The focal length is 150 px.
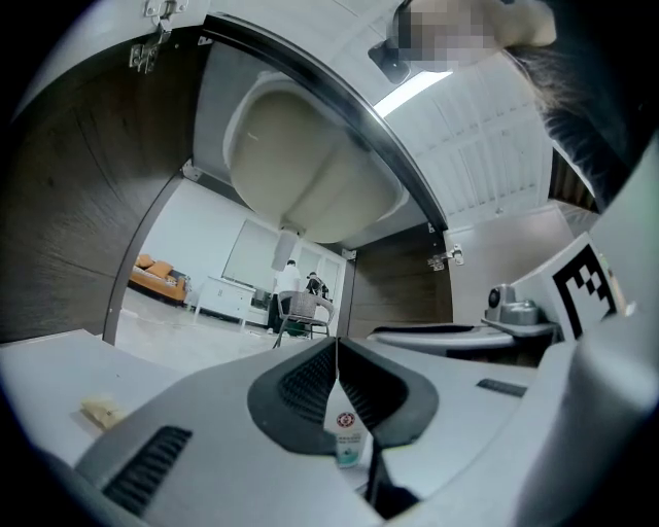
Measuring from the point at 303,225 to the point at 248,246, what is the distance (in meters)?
4.01

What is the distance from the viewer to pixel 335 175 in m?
0.28

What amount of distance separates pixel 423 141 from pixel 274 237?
4.07 metres

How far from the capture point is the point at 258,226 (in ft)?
13.30

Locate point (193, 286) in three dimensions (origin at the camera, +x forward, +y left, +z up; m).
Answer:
(2.723, 2.949, -0.500)

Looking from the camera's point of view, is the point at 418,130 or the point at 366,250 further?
the point at 418,130

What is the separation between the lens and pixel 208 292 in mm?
2522

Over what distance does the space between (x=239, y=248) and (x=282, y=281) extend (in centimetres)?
157.0

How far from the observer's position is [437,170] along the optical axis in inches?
85.71

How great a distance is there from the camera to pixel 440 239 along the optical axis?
426 millimetres

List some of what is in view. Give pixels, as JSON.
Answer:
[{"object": "small white sachet", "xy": [347, 432]}]

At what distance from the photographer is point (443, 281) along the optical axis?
0.38m

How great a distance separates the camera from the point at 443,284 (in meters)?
0.38

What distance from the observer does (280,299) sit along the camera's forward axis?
133.9 centimetres

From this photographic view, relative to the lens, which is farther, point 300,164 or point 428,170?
point 428,170

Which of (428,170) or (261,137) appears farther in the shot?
(428,170)

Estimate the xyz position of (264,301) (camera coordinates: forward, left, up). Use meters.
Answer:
(3.825, 1.711, -0.976)

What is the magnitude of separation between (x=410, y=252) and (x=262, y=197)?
18.75 inches
